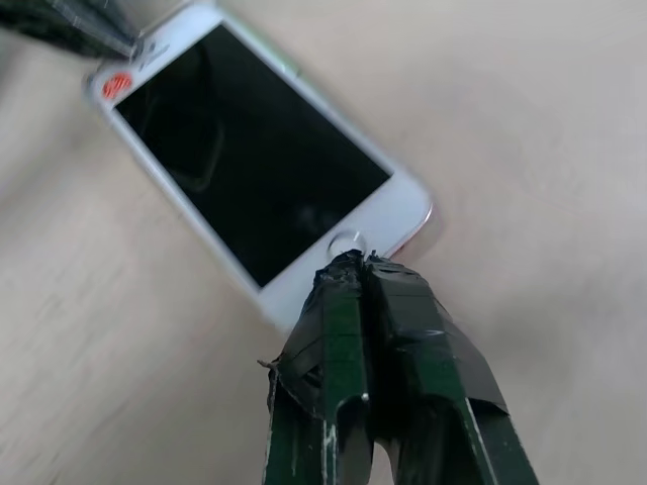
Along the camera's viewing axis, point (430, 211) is 110 mm out.
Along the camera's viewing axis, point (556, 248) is 104 mm out.
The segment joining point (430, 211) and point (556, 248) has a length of 34 mm.
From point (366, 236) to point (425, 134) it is 35 mm.
